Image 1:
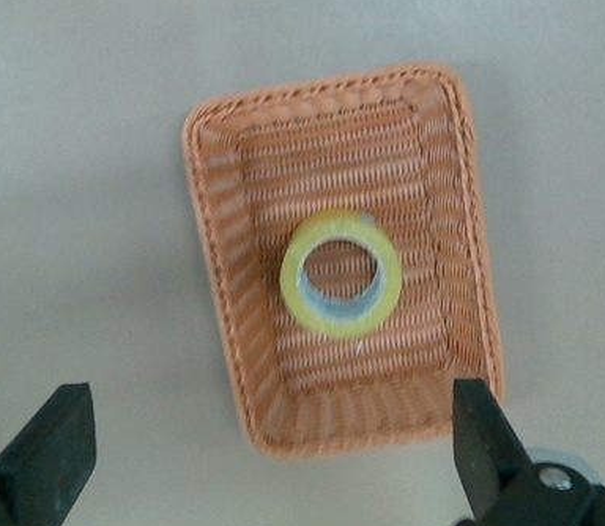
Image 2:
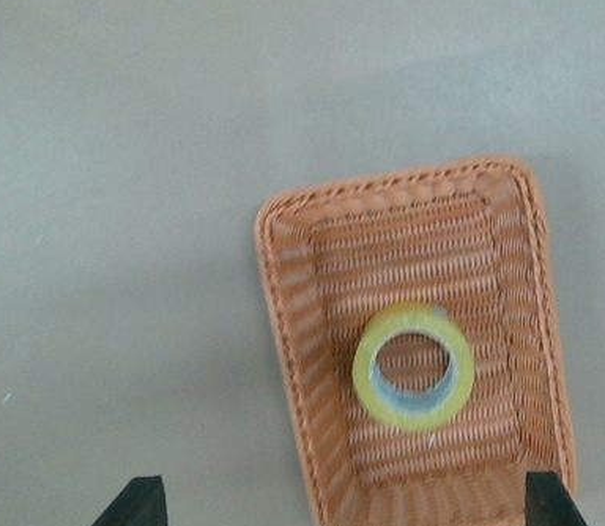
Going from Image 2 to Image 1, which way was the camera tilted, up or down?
down
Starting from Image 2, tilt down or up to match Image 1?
down
